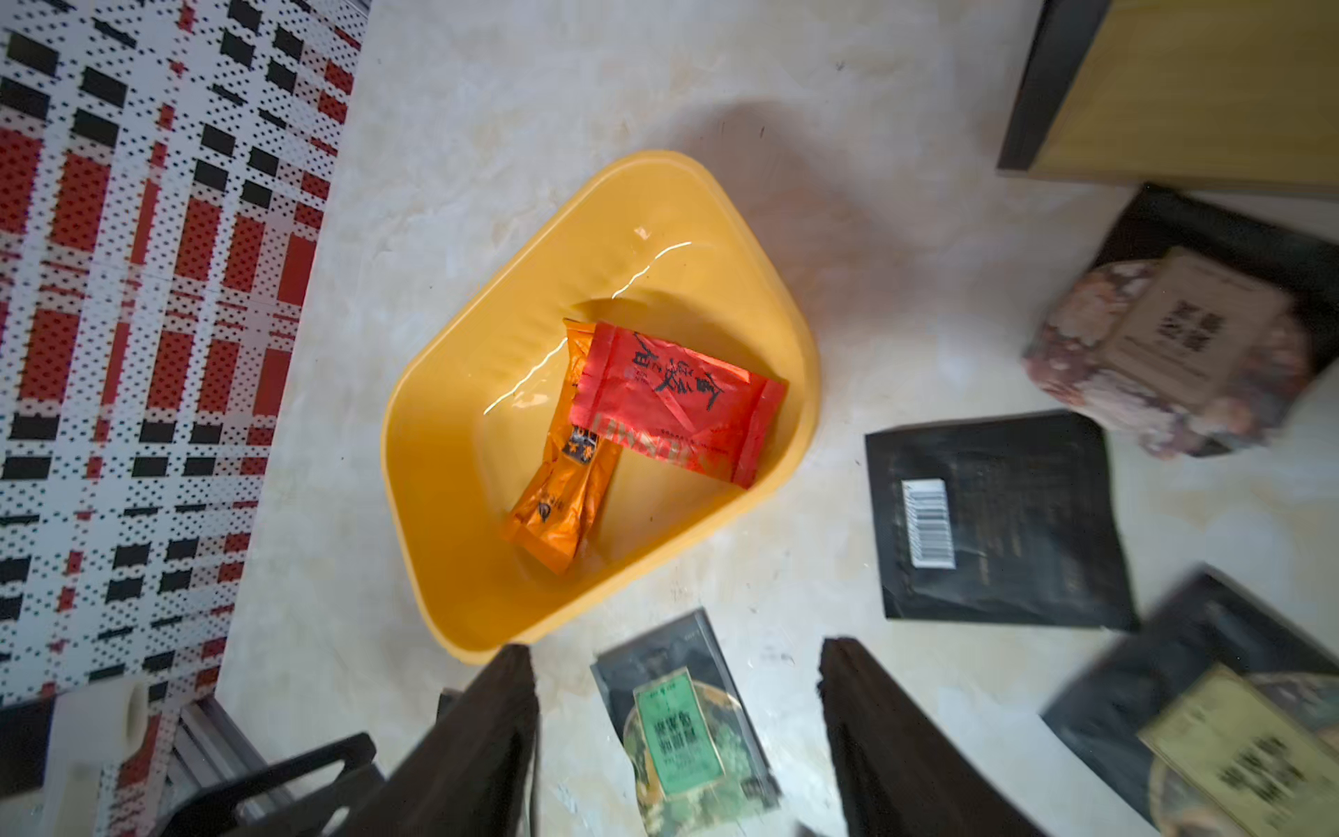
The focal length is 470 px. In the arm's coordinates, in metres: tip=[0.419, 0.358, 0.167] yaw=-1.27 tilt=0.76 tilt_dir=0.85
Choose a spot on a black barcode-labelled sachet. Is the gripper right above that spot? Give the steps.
Black barcode-labelled sachet: pixel (923, 492)
Going straight down, the gripper lands at: (812, 572)
Gap right in the picture ≈ 0.050 m
Gap up in the picture ≈ 0.038 m
Picture right, in the arm's axes = (cos(yaw), sin(yaw)) = (cos(-1.27), sin(-1.27)) = (0.296, -0.955)
Picture up, in the arm's axes = (-sin(yaw), cos(yaw)) = (0.955, 0.296)
Move = gap right · picture right + gap up · picture up = 0.050 · (0.296, -0.955) + 0.038 · (0.955, 0.296) = (0.051, -0.037) m
New position = tip + move = (0.419, 0.358) + (0.051, -0.037) = (0.470, 0.321) m
Distance to move = √(0.051² + (-0.037)²) = 0.063 m
Lined up (within 0.02 m)? 0.063 ≥ 0.02, so no
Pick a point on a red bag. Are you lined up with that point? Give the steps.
Red bag: pixel (685, 408)
Going straight down, the gripper lands at: (812, 572)
Gap right in the picture ≈ -0.054 m
Gap up in the picture ≈ 0.076 m
Picture right, in the arm's axes = (cos(yaw), sin(yaw)) = (cos(-1.27), sin(-1.27)) = (0.296, -0.955)
Picture up, in the arm's axes = (-sin(yaw), cos(yaw)) = (0.955, 0.296)
Move = gap right · picture right + gap up · picture up = -0.054 · (0.296, -0.955) + 0.076 · (0.955, 0.296) = (0.057, 0.074) m
New position = tip + move = (0.419, 0.358) + (0.057, 0.074) = (0.476, 0.432) m
Distance to move = √(0.057² + 0.074²) = 0.093 m
Lined up (within 0.02 m)? 0.093 ≥ 0.02, so no
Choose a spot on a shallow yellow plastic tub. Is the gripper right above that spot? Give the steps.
Shallow yellow plastic tub: pixel (648, 257)
Going straight down, the gripper lands at: (812, 572)
Gap right in the picture ≈ -0.083 m
Gap up in the picture ≈ 0.164 m
Picture right, in the arm's axes = (cos(yaw), sin(yaw)) = (cos(-1.27), sin(-1.27)) = (0.296, -0.955)
Picture up, in the arm's axes = (-sin(yaw), cos(yaw)) = (0.955, 0.296)
Move = gap right · picture right + gap up · picture up = -0.083 · (0.296, -0.955) + 0.164 · (0.955, 0.296) = (0.132, 0.128) m
New position = tip + move = (0.419, 0.358) + (0.132, 0.128) = (0.551, 0.486) m
Distance to move = √(0.132² + 0.128²) = 0.184 m
Lined up (within 0.02 m)? 0.184 ≥ 0.02, so no
